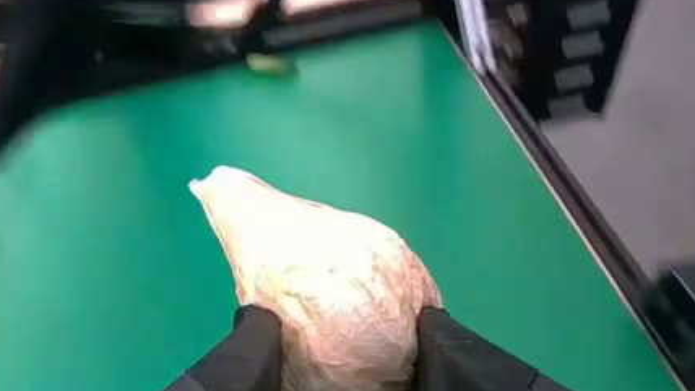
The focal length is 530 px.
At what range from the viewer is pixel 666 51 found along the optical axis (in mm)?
1998

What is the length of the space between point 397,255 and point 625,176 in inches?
66.42

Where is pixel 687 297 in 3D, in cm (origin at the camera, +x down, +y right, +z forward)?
(5.6, 18.1, 29.4)

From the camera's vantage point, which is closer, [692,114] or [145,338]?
[145,338]

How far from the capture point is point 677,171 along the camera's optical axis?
1596 mm

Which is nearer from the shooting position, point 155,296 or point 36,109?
point 36,109

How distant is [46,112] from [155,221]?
0.803 ft

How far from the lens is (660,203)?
4.971 ft

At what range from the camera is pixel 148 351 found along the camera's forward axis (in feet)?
1.145

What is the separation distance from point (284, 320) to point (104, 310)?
13.06 inches

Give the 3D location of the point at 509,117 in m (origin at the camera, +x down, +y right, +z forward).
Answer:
(-0.068, 0.142, 0.489)

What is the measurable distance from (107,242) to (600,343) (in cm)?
37.4

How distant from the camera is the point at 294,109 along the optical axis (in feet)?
1.745

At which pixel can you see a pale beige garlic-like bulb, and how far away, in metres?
(325, 300), 0.097 metres

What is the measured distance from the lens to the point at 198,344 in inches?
13.73

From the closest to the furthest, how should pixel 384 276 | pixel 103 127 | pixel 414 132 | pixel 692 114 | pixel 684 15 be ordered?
pixel 384 276 → pixel 414 132 → pixel 103 127 → pixel 692 114 → pixel 684 15

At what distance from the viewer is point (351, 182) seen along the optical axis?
44.8 cm

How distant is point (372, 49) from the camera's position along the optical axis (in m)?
0.595
